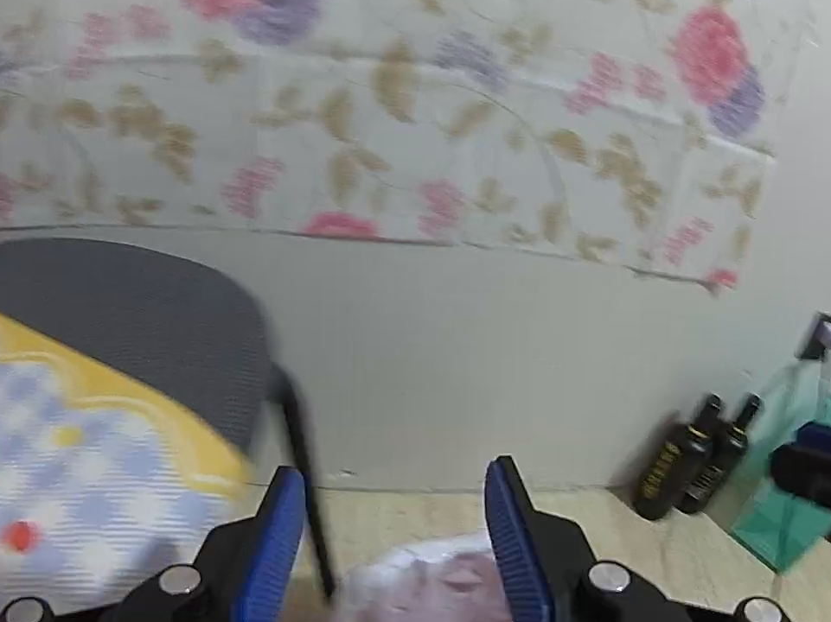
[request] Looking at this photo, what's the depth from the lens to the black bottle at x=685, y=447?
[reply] Relative to the camera, the black bottle at x=685, y=447 sits at a depth of 71.0 cm.
